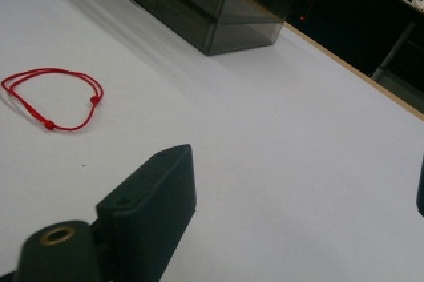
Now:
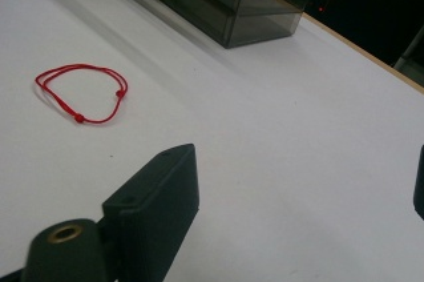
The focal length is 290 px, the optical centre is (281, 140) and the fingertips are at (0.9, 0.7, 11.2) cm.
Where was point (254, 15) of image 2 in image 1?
[236, 23]
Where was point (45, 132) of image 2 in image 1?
[11, 140]
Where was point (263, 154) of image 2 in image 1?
[243, 163]
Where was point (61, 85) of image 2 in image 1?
[29, 89]
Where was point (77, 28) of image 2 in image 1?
[49, 30]
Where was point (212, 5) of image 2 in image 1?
[193, 12]
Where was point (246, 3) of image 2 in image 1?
[228, 11]
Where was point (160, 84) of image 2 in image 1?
[137, 90]
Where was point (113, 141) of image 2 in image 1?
[86, 150]
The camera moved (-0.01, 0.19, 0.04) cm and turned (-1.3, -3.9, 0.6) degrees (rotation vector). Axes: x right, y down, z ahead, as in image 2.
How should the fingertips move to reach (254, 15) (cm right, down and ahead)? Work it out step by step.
Match in image 1: (236, 23)
Lens distortion: small
With the camera's turn undone = (236, 23) rotated by (1.3, 3.9, -0.6) degrees = (254, 17)
Disparity in y = 17 - 15 = 2 px, too small to triangulate
Estimated depth ≈ 29.9 cm
Right of the camera = (x - centre x) * depth / focal length = (254 - 281) * 29.9 / 290 = -2.8 cm
Down from the camera = (y - centre y) * depth / focal length = (15 - 140) * 29.9 / 290 = -12.9 cm
From the fingertips = (right, down, depth) - fingertips = (-2.8, -12.9, 29.9) - (0.9, 0.7, 11.2) = (-3.7, -13.6, 18.7) cm
Between the fingers? no
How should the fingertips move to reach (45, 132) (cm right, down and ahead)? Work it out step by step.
Match in image 1: (11, 140)
Lens distortion: small
With the camera's turn undone = (11, 140) rotated by (1.3, 3.9, -0.6) degrees = (46, 136)
Disparity in y = 136 - 132 = 4 px, too small to triangulate
Estimated depth ≈ 15.4 cm
Right of the camera = (x - centre x) * depth / focal length = (45 - 281) * 15.4 / 290 = -12.5 cm
Down from the camera = (y - centre y) * depth / focal length = (132 - 140) * 15.4 / 290 = -0.4 cm
From the fingertips = (right, down, depth) - fingertips = (-12.5, -0.4, 15.4) - (0.9, 0.7, 11.2) = (-13.4, -1.1, 4.2) cm
Between the fingers? no
